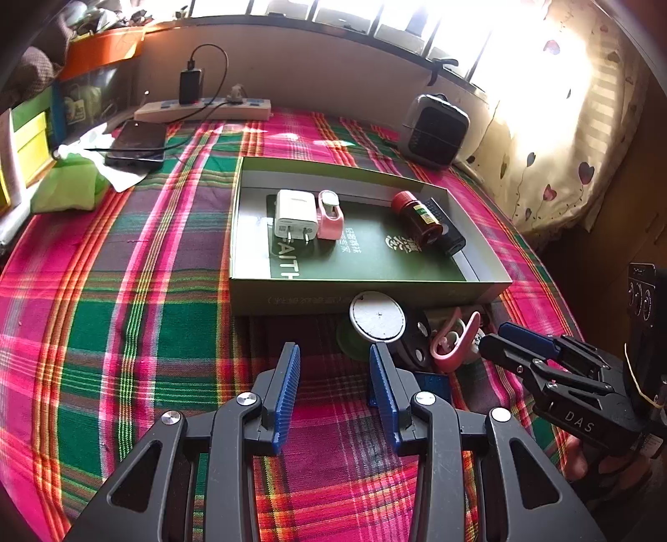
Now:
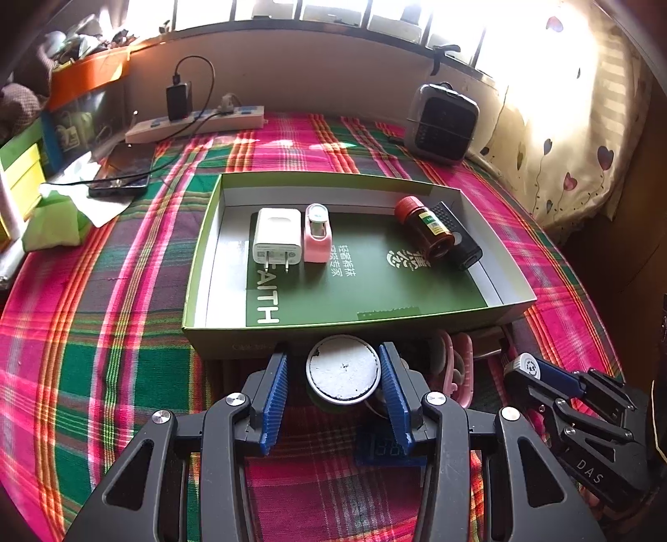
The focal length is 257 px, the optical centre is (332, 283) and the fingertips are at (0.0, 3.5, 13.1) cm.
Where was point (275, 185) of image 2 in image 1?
[289, 171]
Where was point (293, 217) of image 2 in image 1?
[308, 200]
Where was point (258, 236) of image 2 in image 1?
[280, 212]
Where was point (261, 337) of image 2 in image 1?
[296, 292]
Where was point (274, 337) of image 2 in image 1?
[308, 292]
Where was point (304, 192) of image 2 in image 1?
[315, 180]
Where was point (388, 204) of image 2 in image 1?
[385, 197]
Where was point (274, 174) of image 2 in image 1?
[289, 161]
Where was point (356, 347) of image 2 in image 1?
[386, 302]
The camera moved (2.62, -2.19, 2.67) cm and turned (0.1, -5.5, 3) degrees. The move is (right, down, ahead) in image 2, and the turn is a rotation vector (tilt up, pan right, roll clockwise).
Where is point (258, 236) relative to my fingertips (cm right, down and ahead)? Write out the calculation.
Match in image 1: (280, 212)
Lens distortion: small
Corrected for the turn = (280, 212) rotated by (-0.1, 5.5, -3) degrees = (302, 216)
Disparity in x = 302 - 258 = 44 px
Pixels from centre = 302 - 332 = -30 px
Depth = (focal length * move right - pixels from centre * move ahead) / disparity = (257 * 2.62 - (-30) * 2.67) / 44 = (673.34 - (-80.1)) / 44 = 753.44 / 44 = 17.1 cm
Right of the camera ~ -5.1 cm
Down from the camera ~ -3.3 cm
From the fingertips = (right, down, depth) - fingertips = (-5.1, -3.3, 17.1) - (0.0, 3.5, 13.1) = (-5.1, -6.8, 4.0) cm
Would the fingertips close on that exact spot? no
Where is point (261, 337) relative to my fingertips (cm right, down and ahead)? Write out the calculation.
Match in image 1: (296, 292)
Lens distortion: small
Corrected for the turn = (296, 292) rotated by (-0.1, 5.5, -3) degrees = (321, 294)
Disparity in x = 321 - 261 = 60 px
Pixels from centre = 321 - 332 = -11 px
Depth = (focal length * move right - pixels from centre * move ahead) / disparity = (257 * 2.62 - (-11) * 2.67) / 60 = (673.34 - (-29.37)) / 60 = 702.71 / 60 = 11.7 cm
Right of the camera ~ -3.4 cm
Down from the camera ~ 2.6 cm
From the fingertips = (right, down, depth) - fingertips = (-3.4, 2.6, 11.7) - (0.0, 3.5, 13.1) = (-3.4, -0.9, -1.4) cm
Would the fingertips close on that exact spot? maybe
